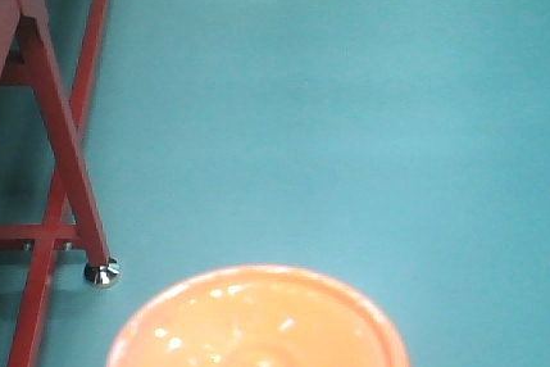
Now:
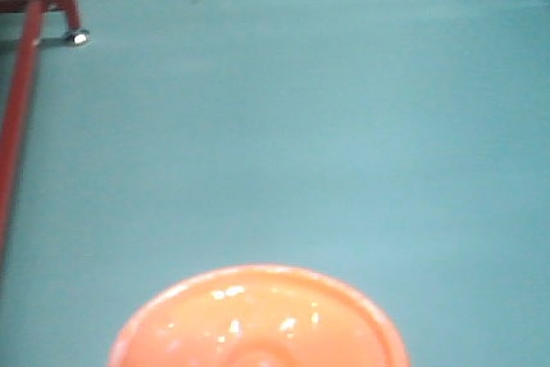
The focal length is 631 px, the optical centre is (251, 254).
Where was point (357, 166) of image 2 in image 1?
[396, 108]
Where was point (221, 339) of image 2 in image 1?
moved
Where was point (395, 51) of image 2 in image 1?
[441, 12]
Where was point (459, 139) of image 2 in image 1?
[496, 90]
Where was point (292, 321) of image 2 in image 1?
moved
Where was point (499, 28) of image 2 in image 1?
out of view
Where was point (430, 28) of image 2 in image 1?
out of view
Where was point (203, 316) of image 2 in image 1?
moved
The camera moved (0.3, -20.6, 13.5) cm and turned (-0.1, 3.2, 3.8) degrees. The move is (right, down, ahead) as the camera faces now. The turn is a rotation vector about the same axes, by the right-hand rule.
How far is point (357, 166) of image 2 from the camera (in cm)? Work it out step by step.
In image 1: (396, 108)
Lens distortion: small
Without the rotation = (396, 108) rotated by (0.1, -3.2, -3.8) degrees = (350, 100)
Shift in y = 100 - 166 = -66 px
Pixels from centre = 100 - 254 = -154 px
Depth = (focal length × move down - pixels from centre × move ahead) / shift = (631 × (-20.6) - (-154) × 13.5) / (-66) = (-12998.6 - (-2079)) / (-66) = -10919.6 / (-66) = 165.4 cm
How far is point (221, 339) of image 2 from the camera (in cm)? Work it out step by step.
In image 1: it moved, so can't triangulate
Depth by eye ≈ 12.3 cm
